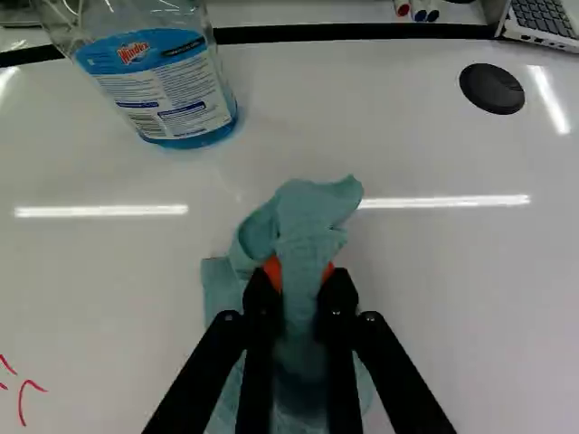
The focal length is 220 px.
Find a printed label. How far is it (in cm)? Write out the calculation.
Pixel: (157, 72)
Edge pixels: (135, 32), (171, 139)
Span in pixels = √((171 - 135)² + (139 - 32)²) = 113 px
Real span ≈ 9.3 cm
Depth = focal length × real span / span in pixels = 220 × 9.3 / 113 = 18.1 cm
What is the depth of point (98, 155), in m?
0.242
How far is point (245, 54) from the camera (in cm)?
29.5
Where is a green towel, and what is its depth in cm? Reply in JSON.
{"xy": [296, 226], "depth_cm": 14.0}
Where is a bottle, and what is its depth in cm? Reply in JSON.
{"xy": [149, 50], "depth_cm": 15.3}
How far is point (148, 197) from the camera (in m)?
0.229
